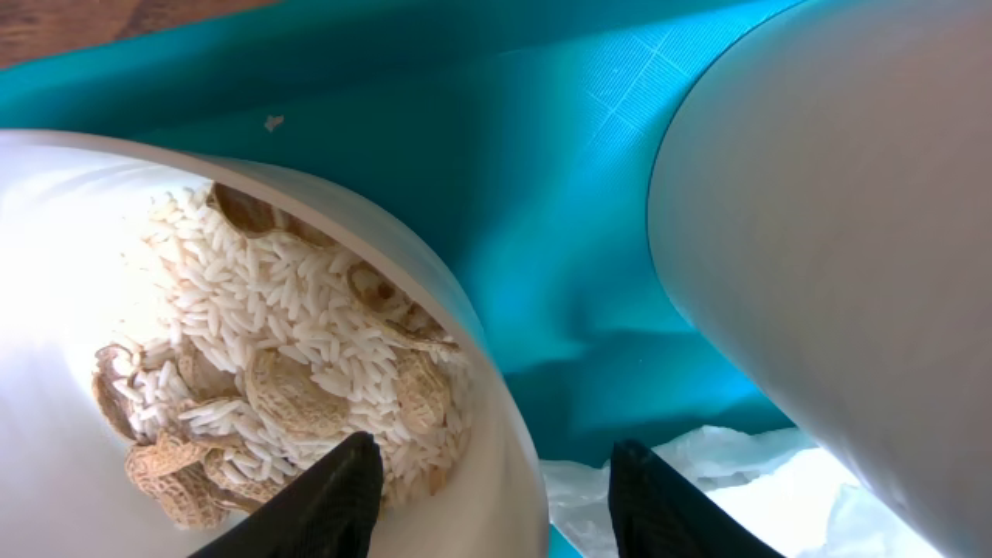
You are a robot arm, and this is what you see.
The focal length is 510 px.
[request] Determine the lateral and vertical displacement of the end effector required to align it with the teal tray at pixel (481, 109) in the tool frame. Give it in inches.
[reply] In gripper coordinates, pointing the fingers straight at the teal tray at pixel (481, 109) calls for a shift of 0.1 in left and 2.3 in up.
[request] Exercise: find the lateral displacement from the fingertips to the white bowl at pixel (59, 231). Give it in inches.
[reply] Around 3.4 in left.
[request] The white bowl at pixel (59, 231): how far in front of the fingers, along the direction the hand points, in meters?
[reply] That'd be 0.023 m.
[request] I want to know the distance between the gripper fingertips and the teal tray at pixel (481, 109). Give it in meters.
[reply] The teal tray at pixel (481, 109) is 0.067 m away.
